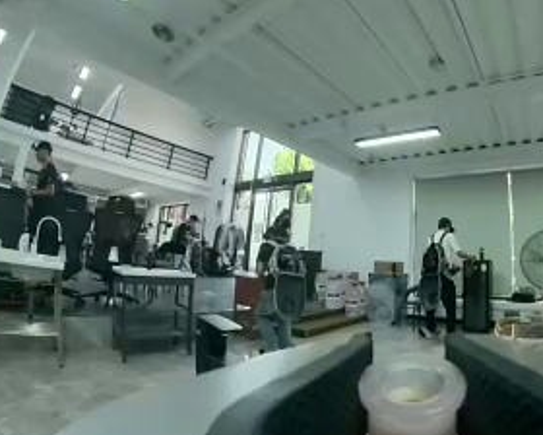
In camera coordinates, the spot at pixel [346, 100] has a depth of 4.25 metres.
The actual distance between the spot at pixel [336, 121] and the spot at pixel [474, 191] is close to 3.49 metres.
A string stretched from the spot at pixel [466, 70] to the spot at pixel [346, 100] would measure 1.91 metres.
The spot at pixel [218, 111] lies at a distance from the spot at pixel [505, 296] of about 6.55 metres.
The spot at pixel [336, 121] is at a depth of 4.88 metres.
